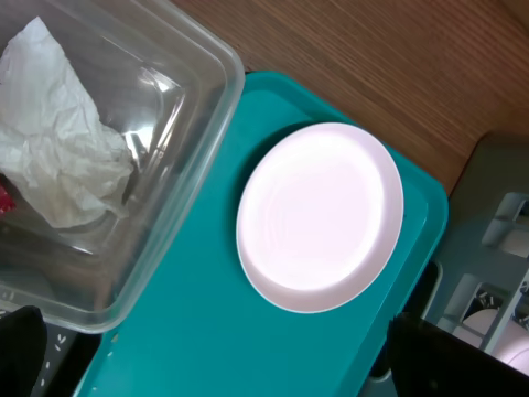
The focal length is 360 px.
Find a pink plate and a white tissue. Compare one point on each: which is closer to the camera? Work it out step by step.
Pink plate: pixel (321, 205), depth: about 35.7 cm
White tissue: pixel (36, 133), depth: about 24.1 cm
Comparison: 24.1 < 35.7
Closer: white tissue
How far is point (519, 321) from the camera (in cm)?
40.8
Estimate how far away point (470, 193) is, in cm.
40.6
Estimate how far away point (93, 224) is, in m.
0.29
